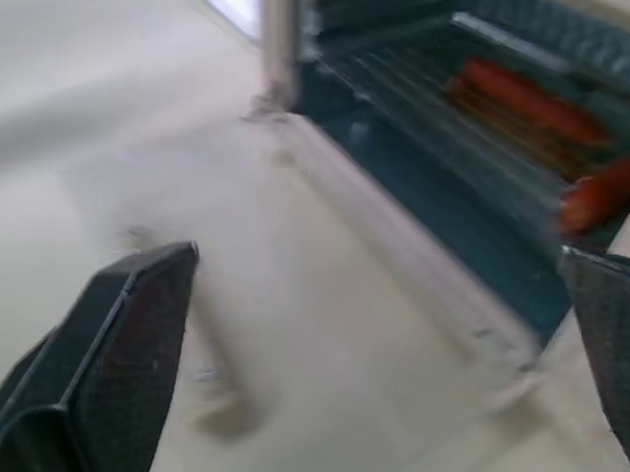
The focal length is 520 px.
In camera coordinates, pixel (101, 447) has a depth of 6.2 cm.
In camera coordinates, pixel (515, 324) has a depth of 23.7 cm.
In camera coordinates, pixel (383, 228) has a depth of 28.8 cm.
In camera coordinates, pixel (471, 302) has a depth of 25.2 cm.
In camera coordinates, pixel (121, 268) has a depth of 7.9 cm.
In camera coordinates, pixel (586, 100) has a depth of 31.2 cm.
